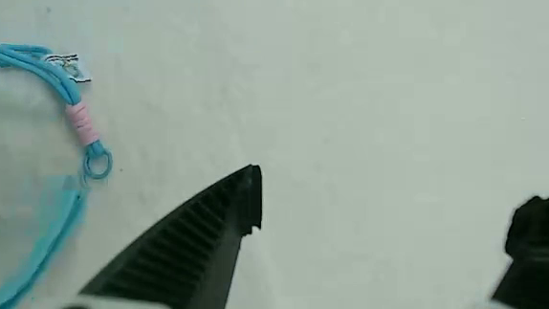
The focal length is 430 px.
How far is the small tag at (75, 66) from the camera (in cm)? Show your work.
Actual size ≈ 3.2 cm
Edges: (56, 54), (91, 77)
Apparent size = sqrt((91 - 56)^2 + (77 - 54)^2) = 42 px
Distance from the camera = focal length * actual size / apparent size = 430 * 3.2 / 42 = 32.8 cm
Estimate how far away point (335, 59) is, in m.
0.350
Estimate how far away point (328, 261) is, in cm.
31.8
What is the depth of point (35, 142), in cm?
31.8
